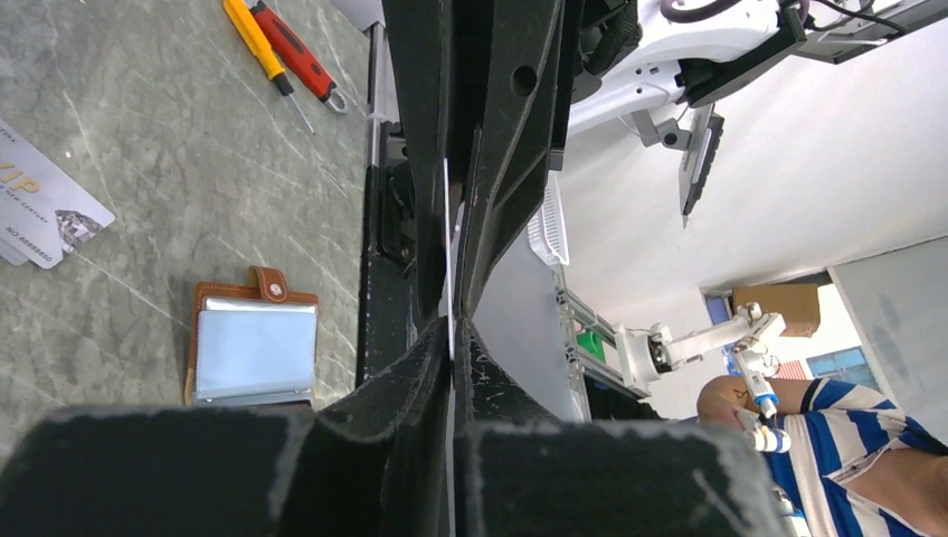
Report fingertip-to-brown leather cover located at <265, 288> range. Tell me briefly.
roughly 24.5 centimeters
